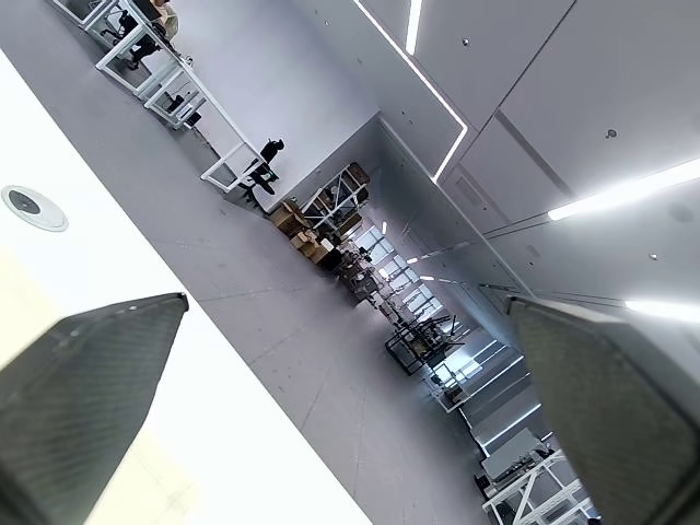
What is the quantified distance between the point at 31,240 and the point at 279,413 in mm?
325

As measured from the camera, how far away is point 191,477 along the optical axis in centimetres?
26.9

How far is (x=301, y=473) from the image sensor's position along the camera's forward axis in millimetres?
399

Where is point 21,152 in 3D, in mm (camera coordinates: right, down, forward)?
(-371, -146, 370)

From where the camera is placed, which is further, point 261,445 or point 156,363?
point 261,445

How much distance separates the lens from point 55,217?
1.143ft

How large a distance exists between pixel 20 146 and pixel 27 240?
168 mm

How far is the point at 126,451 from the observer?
72 millimetres

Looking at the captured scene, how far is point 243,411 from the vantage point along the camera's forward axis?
388mm

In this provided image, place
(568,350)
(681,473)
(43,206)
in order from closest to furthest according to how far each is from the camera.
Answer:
(681,473) → (568,350) → (43,206)

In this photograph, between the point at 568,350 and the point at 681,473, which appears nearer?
the point at 681,473

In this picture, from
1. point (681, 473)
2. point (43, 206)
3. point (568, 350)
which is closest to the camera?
point (681, 473)

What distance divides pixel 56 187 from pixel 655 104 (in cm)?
263.3

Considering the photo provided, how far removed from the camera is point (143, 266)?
422mm

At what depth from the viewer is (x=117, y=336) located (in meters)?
0.067

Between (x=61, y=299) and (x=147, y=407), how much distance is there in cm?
28.2

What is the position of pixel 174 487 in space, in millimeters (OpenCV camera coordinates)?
(-131, 156, 250)

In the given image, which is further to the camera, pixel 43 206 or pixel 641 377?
pixel 43 206

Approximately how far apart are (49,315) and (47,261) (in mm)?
68

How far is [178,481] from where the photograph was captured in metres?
0.257

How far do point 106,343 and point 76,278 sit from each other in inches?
12.99

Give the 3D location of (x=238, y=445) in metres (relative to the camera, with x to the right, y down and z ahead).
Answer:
(-0.113, 0.170, 0.342)

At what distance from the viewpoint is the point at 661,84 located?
5.650ft
